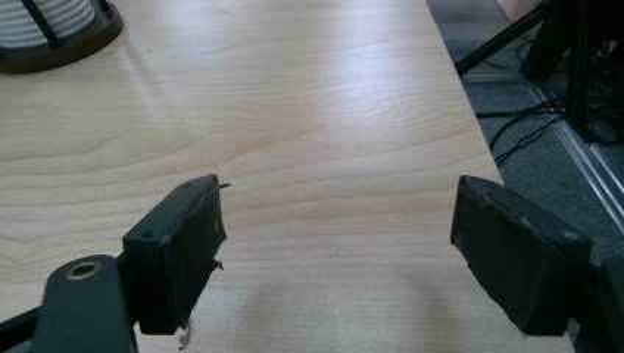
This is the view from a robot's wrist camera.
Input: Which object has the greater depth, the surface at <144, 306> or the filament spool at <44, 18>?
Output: the filament spool at <44, 18>
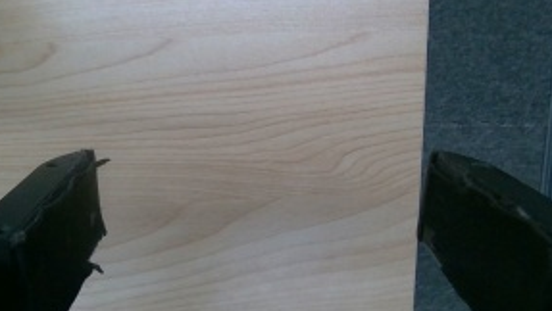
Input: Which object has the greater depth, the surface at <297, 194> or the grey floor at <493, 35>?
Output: the grey floor at <493, 35>
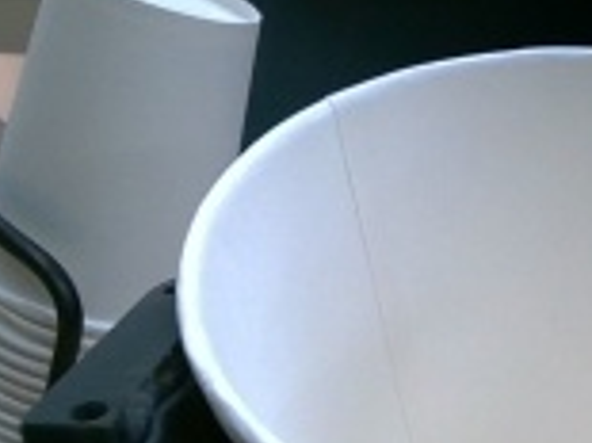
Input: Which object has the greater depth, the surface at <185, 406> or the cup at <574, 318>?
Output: the cup at <574, 318>
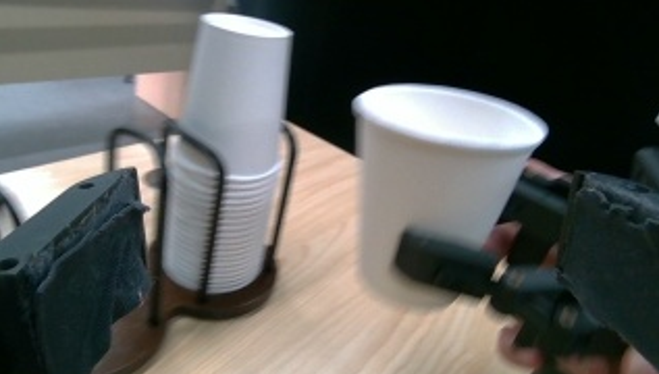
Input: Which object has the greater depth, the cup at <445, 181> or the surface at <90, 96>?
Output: the surface at <90, 96>
